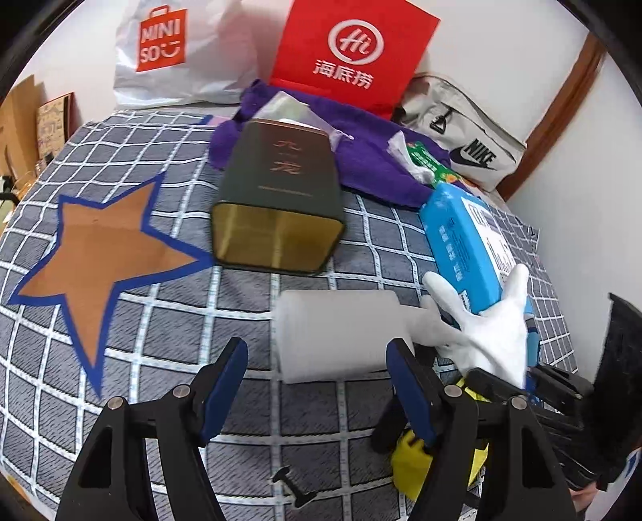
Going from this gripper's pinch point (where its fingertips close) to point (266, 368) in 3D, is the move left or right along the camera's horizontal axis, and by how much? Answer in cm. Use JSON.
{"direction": "left", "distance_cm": 3.0}

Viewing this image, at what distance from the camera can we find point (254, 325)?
152mm

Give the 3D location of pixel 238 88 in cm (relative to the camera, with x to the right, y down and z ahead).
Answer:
(-12.2, -29.6, 28.4)

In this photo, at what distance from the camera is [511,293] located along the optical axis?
14.9cm

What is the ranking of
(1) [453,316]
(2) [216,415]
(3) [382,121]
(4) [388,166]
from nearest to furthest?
(2) [216,415] → (1) [453,316] → (4) [388,166] → (3) [382,121]

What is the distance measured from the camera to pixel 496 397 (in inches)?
4.73

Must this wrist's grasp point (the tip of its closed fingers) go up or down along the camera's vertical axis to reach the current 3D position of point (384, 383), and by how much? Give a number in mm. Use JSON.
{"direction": "down", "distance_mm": 38}

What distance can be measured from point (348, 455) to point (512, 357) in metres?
0.130

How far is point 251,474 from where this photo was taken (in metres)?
0.102

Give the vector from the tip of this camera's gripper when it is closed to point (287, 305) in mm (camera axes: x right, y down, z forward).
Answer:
(-16, -20, 2)

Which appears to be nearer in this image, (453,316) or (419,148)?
(453,316)

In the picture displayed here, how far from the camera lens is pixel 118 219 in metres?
0.154

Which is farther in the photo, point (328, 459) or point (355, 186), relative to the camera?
point (355, 186)

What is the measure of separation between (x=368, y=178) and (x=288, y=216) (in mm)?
145

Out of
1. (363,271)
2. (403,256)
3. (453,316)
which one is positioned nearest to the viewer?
(453,316)

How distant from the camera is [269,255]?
162mm

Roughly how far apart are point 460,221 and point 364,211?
0.099 metres

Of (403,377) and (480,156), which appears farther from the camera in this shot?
(480,156)

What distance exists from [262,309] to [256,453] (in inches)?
3.62

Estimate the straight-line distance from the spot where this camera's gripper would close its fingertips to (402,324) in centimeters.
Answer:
5.9

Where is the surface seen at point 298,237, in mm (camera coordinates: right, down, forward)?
(-11, -25, 148)

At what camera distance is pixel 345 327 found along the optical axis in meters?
0.136

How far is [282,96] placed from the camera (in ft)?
0.824

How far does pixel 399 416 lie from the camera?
0.478ft

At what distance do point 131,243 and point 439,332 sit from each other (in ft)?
0.775

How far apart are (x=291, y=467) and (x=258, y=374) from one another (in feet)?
0.201

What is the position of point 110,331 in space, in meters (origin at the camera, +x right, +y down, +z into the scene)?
(-0.132, 0.034, 0.114)
